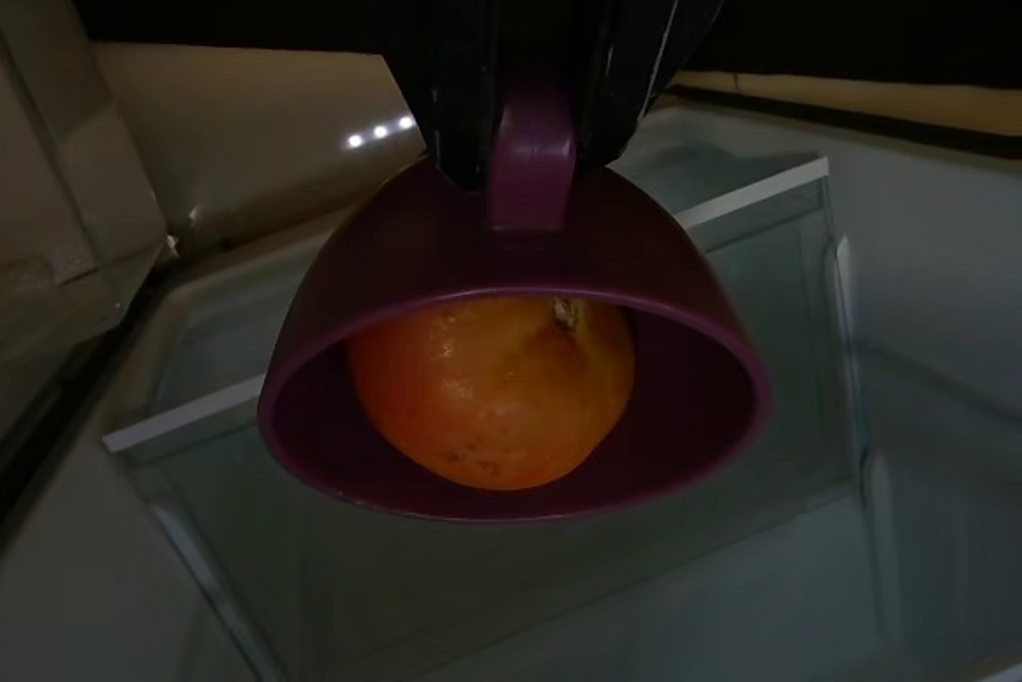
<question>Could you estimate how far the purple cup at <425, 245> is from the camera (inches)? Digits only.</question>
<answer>3.6</answer>
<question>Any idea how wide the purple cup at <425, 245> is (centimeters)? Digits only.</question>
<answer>7.1</answer>
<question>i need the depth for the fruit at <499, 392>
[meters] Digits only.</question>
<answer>0.110</answer>
